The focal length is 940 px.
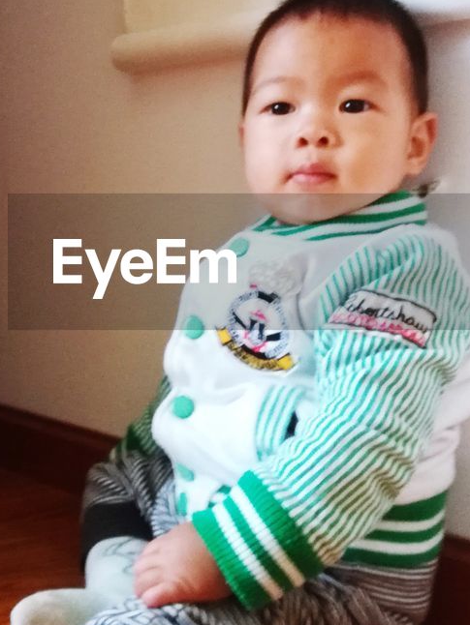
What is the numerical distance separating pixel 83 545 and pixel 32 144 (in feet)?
1.77

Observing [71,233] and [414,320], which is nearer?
[414,320]

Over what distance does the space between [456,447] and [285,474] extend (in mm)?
219

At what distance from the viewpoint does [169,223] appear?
1037 millimetres

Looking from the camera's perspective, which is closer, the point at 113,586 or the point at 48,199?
the point at 113,586

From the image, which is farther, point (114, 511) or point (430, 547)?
point (114, 511)

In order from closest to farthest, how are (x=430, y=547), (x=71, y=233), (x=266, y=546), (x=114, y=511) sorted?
(x=266, y=546)
(x=430, y=547)
(x=114, y=511)
(x=71, y=233)

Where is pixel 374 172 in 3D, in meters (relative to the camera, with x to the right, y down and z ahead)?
(0.11, -0.11, 0.76)

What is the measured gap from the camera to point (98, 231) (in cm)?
112

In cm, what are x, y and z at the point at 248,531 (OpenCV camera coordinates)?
(1, 15, 64)

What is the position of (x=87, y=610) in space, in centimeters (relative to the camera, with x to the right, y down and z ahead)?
(-11, 22, 71)

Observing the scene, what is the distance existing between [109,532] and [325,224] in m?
0.35

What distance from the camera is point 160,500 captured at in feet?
2.85

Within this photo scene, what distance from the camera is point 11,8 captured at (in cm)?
121

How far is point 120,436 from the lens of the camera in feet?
3.63

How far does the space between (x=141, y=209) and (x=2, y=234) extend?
269mm

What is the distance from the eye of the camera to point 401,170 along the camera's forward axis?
781mm

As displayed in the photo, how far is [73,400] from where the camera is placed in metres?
1.16

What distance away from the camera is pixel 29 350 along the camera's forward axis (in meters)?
1.22

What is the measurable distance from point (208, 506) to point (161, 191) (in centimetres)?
41

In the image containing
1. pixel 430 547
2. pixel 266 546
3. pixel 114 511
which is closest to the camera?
pixel 266 546

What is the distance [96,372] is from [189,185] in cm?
27

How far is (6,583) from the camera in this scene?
0.88 m
